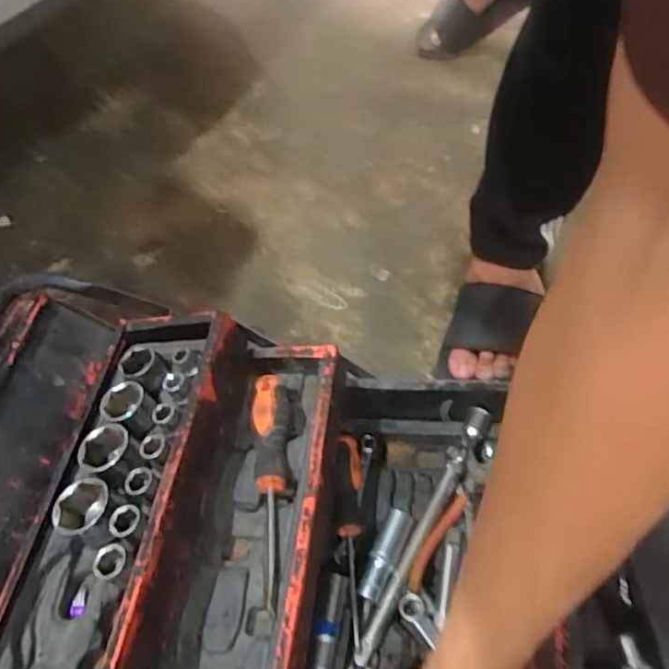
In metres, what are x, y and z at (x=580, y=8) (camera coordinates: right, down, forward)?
(0.228, -0.298, 0.554)

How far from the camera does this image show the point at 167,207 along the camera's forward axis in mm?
939

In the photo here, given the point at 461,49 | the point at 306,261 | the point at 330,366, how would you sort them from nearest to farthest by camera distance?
the point at 330,366, the point at 306,261, the point at 461,49

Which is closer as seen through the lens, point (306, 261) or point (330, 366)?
point (330, 366)

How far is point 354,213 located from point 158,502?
0.57m

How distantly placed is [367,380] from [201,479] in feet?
0.59

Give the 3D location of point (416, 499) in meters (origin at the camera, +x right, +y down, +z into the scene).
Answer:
(0.080, 0.159, 0.566)

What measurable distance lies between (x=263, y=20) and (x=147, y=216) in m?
0.55

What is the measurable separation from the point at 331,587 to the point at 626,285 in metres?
0.40

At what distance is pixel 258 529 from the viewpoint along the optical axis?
474 millimetres

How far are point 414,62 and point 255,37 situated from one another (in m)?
0.31

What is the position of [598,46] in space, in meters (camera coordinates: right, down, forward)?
(0.245, -0.264, 0.551)

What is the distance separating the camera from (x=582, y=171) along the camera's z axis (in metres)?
0.59

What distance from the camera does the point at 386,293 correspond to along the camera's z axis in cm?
78.0

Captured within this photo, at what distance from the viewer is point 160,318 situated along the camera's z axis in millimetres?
536

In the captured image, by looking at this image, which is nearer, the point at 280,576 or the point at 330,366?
the point at 280,576

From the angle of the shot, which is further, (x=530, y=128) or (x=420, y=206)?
(x=420, y=206)

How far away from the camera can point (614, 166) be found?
19.8 cm

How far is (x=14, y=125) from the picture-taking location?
3.508ft

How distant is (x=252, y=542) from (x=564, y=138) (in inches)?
18.65

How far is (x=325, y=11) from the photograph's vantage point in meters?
1.25

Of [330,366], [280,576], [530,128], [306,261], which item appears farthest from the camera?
[306,261]

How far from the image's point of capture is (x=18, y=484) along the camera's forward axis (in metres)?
0.48
